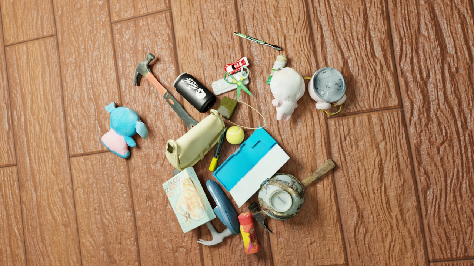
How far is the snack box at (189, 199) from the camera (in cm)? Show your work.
Edges: (175, 174), (199, 226)
Physical size ≈ 19.9 cm
Size in the image = sqrt((199 - 175)^2 + (226 - 174)^2) = 57 px
Focal length ≈ 340 px
Distance from the camera = focal length * physical size / size in the image = 340 * 19.9 / 57 = 118.7 cm
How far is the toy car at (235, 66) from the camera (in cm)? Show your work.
Edges: (224, 70), (248, 60)
Physical size ≈ 9.0 cm
Size in the image = sqrt((248 - 224)^2 + (70 - 60)^2) = 26 px
Distance from the camera = focal length * physical size / size in the image = 340 * 9.0 / 26 = 117.7 cm
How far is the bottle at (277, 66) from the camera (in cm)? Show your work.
Edges: (282, 54), (269, 84)
Physical size ≈ 11.3 cm
Size in the image = sqrt((282 - 269)^2 + (84 - 54)^2) = 33 px
Distance from the camera = focal length * physical size / size in the image = 340 * 11.3 / 33 = 116.4 cm
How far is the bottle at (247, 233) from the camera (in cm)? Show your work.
Edges: (244, 212), (253, 253)
Physical size ≈ 14.5 cm
Size in the image = sqrt((253 - 244)^2 + (253 - 212)^2) = 42 px
Distance from the camera = focal length * physical size / size in the image = 340 * 14.5 / 42 = 117.4 cm
